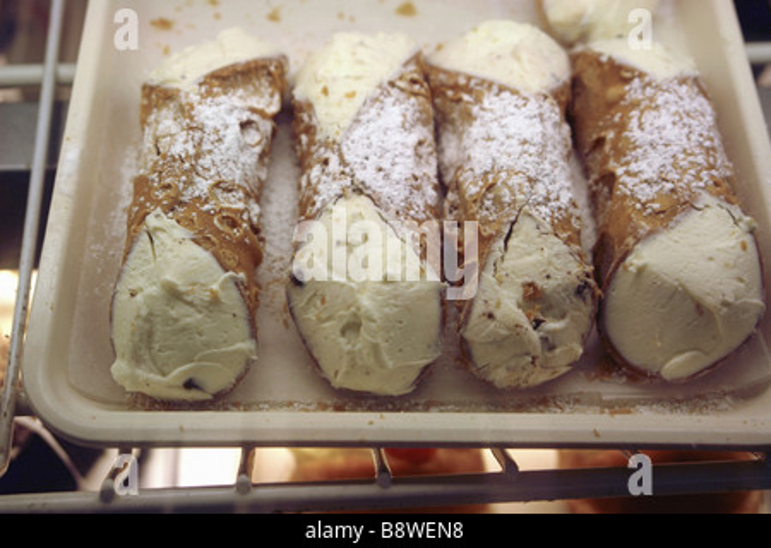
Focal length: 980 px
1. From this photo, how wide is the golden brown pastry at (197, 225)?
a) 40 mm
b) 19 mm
a)
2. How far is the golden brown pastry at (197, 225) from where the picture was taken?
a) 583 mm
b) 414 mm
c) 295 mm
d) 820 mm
c)
